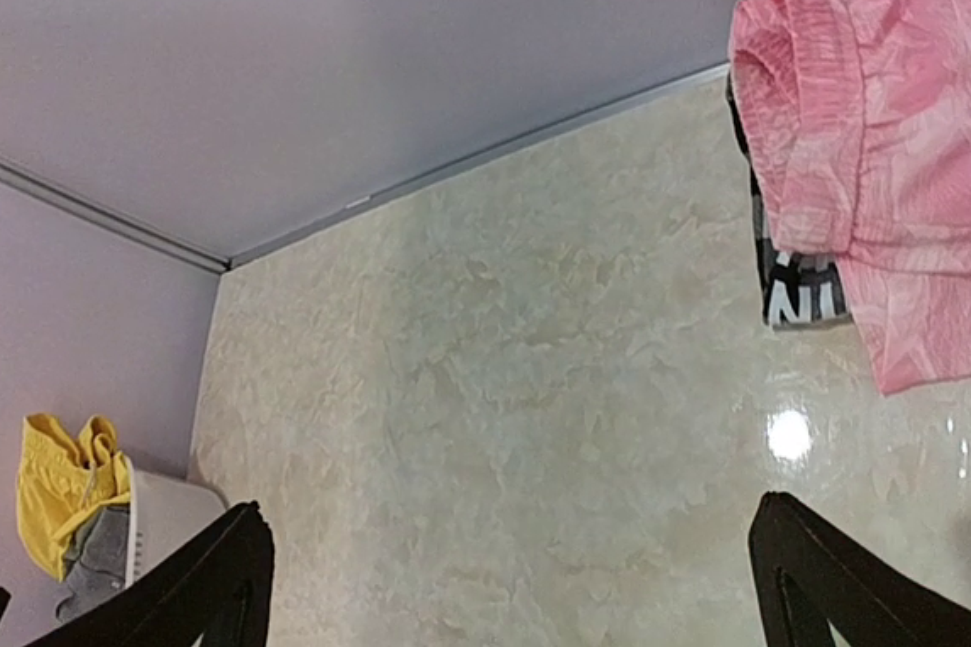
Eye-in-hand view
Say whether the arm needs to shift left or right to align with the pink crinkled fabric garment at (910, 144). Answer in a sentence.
The pink crinkled fabric garment at (910, 144) lies to the gripper's right.
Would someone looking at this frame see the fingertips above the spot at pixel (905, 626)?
Yes.
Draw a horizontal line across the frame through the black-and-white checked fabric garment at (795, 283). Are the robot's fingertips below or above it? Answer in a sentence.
In the frame, the robot's fingertips are below the black-and-white checked fabric garment at (795, 283).
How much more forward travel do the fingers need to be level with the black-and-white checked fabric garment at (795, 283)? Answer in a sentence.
In the gripper's forward direction, the gap from the tips to the black-and-white checked fabric garment at (795, 283) measures 20.4 cm.
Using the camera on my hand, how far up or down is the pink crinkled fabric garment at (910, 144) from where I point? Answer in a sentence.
In the gripper's own frame, the pink crinkled fabric garment at (910, 144)'s up/down displacement from the approach line is 3.3 cm up.
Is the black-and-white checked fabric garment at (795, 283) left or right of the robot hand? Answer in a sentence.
Measured against the claw, the black-and-white checked fabric garment at (795, 283) lies right.
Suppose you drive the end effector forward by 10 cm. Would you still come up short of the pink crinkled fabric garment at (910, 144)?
Yes
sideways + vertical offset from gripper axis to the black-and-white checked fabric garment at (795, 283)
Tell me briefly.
Move 16.7 cm right and 6.2 cm down.
